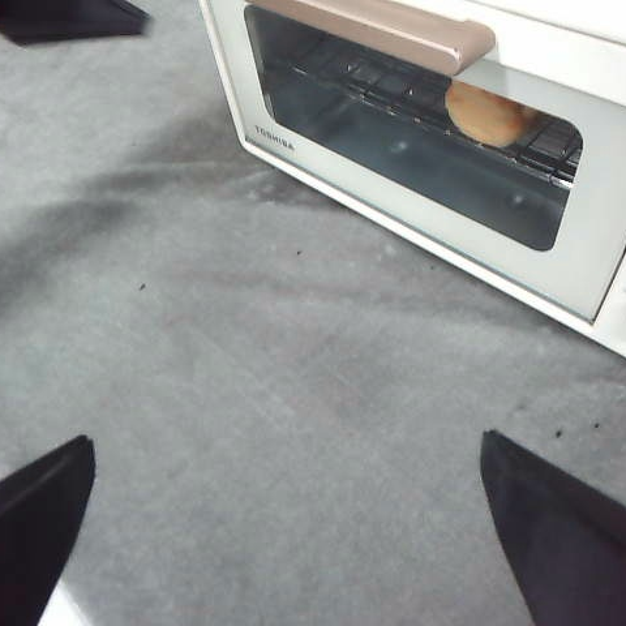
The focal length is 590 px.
Prompt: Is the target, the oven @ (590, 196), left or right of where the fingers are?
Response: right

Prompt: How far away along the pointing direction is the oven @ (590, 196) from the gripper fingertips, in cm?
Response: 17.3 cm

Prompt: Relative to the claw's center line in the wrist camera, how far up or down is the oven @ (590, 196), in cm?
Response: 2.2 cm up

